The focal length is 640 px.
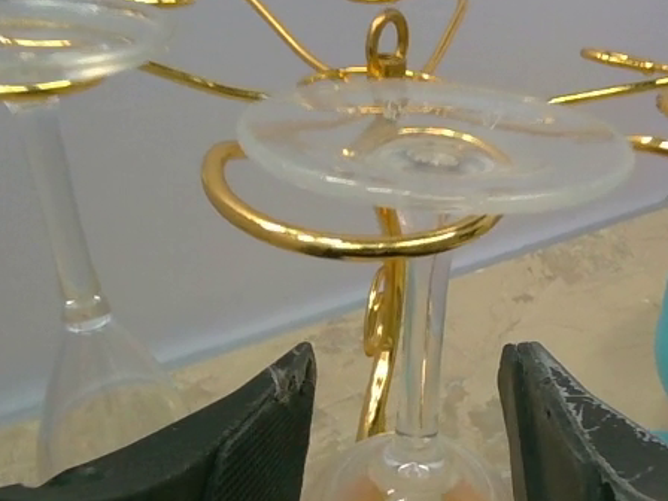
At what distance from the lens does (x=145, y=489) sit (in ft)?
0.248

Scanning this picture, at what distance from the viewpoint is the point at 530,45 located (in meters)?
0.652

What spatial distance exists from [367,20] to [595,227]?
1.420 feet

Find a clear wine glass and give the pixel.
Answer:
(418, 331)

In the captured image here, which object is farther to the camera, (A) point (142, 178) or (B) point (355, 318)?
(B) point (355, 318)

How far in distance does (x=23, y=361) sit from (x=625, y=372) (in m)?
0.509

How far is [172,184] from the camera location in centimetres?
55.0

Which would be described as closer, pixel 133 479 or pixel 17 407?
pixel 133 479

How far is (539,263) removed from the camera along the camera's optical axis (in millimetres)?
721

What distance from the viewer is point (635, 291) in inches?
26.11

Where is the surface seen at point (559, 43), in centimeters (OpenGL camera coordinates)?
(24.8, 22.8, -67.1)

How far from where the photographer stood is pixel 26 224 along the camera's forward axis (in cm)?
51.5

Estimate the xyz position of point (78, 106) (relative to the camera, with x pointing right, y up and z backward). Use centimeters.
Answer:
(-17.7, 10.2, -49.4)

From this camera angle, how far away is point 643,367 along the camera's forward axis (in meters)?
0.554

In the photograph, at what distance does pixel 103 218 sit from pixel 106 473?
47.9 cm

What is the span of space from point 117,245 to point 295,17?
0.765 ft

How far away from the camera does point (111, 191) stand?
53.1 cm

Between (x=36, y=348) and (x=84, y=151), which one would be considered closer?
(x=84, y=151)
